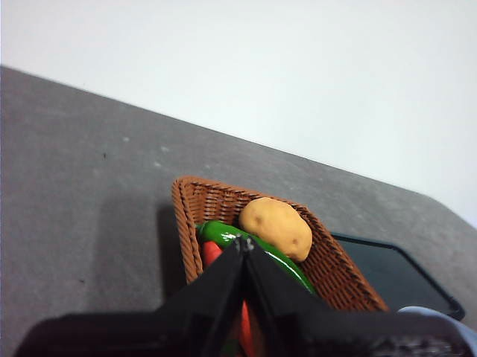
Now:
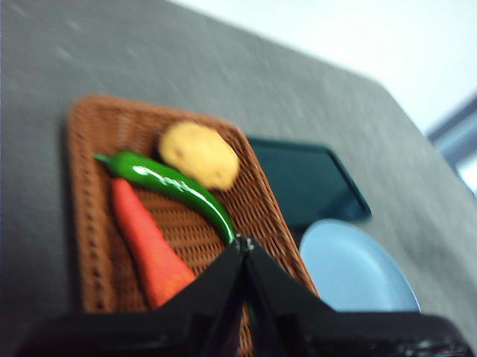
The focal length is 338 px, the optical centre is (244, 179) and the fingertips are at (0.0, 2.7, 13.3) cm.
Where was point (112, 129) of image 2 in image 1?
[203, 204]
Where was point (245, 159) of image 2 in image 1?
[318, 233]
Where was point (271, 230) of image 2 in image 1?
[357, 295]
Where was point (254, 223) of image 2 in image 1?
[337, 290]
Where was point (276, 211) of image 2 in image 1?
[359, 276]
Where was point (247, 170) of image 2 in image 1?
[321, 243]
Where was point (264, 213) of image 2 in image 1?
[347, 278]
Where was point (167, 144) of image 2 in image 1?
[248, 214]
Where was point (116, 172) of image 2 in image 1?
[206, 236]
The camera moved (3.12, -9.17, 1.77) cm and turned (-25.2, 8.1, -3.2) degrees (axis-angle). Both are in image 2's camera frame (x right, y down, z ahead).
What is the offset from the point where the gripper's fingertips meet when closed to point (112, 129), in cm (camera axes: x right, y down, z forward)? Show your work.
In image 1: (203, 204)
Lens distortion: small
With the camera's turn undone = (203, 204) rotated by (25.2, -8.1, 3.2) degrees = (151, 44)
Parallax in y = 44 - 129 = -85 px
Pixels from centre = 44 - 179 = -135 px
Depth = (focal length · move down - pixels from centre · move ahead) / parallax = (338 · (-9.17) - (-135) · 1.77) / (-85) = (-3099.46 - (-238.95)) / (-85) = -2860.51 / (-85) = 33.7 cm
Right of the camera = (x - centre x) · depth / focal length = (112 - 244) · 33.7 / 338 = -13.2 cm
Down from the camera = (y - centre y) · depth / focal length = (129 - 179) · 33.7 / 338 = -5.0 cm
From the fingertips = (right, down, depth) - fingertips = (-13.2, -5.0, 33.7) - (0.0, 2.7, 13.3) = (-13.2, -7.7, 20.4) cm
Would the fingertips close on that exact spot? no
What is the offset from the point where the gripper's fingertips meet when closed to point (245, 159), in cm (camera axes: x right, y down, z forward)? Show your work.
In image 1: (318, 233)
Lens distortion: small
With the camera's turn undone = (318, 233) rotated by (25.2, -8.1, 3.2) degrees = (271, 84)
Parallax in y = 84 - 159 = -75 px
Pixels from centre = 84 - 179 = -95 px
Depth = (focal length · move down - pixels from centre · move ahead) / parallax = (338 · (-9.17) - (-95) · 1.77) / (-75) = (-3099.46 - (-168.15)) / (-75) = -2931.31 / (-75) = 39.1 cm
Right of the camera = (x - centre x) · depth / focal length = (245 - 244) · 39.1 / 338 = 0.1 cm
Down from the camera = (y - centre y) · depth / focal length = (159 - 179) · 39.1 / 338 = -2.3 cm
From the fingertips = (right, down, depth) - fingertips = (0.1, -2.3, 39.1) - (0.0, 2.7, 13.3) = (0.1, -5.0, 25.8) cm
Would the fingertips close on that exact spot? no
